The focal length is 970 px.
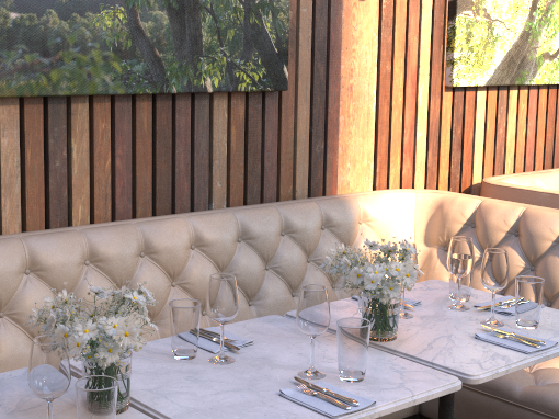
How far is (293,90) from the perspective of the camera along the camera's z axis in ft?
14.4

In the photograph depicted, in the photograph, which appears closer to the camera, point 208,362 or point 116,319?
point 116,319

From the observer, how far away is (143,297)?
230cm

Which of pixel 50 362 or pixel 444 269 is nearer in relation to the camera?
pixel 50 362

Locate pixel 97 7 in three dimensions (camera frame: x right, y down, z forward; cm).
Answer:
(-68, -76, 360)

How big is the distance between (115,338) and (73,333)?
0.09 metres

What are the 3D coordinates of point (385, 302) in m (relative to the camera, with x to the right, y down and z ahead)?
(0.31, 0.27, 2.89)

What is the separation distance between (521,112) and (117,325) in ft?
12.6

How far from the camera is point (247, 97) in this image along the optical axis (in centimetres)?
423

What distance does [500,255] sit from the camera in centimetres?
308

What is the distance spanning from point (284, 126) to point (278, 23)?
472mm

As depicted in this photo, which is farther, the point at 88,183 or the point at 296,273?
the point at 296,273

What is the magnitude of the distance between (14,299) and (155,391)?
3.53 feet

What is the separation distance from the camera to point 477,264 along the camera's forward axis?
4419 millimetres

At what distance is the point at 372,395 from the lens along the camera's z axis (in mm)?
2493

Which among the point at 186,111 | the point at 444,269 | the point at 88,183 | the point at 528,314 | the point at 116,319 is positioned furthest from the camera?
the point at 444,269

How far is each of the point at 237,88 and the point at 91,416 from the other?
2.25 meters

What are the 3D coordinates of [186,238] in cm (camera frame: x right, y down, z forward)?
(-37, 11, 385)

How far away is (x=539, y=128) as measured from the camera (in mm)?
5678

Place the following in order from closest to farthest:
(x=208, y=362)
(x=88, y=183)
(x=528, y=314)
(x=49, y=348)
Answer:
(x=49, y=348) → (x=208, y=362) → (x=528, y=314) → (x=88, y=183)

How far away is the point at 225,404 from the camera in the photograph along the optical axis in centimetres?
241

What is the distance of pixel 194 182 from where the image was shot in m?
4.10

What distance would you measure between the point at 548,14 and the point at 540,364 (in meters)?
2.38
